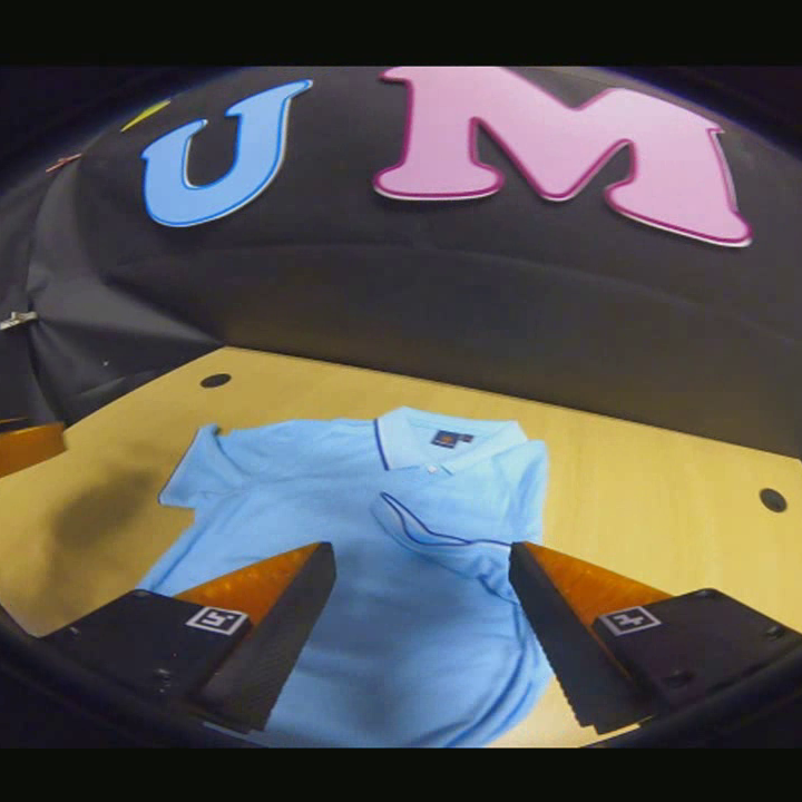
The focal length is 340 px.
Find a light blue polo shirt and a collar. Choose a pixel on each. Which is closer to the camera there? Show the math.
Light blue polo shirt: pixel (412, 486), depth ≈ 33.2 cm
Collar: pixel (501, 436), depth ≈ 40.2 cm
Comparison: 33.2 < 40.2
Answer: light blue polo shirt
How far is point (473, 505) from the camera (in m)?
0.315
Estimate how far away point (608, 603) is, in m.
0.079
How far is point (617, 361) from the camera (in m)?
0.356
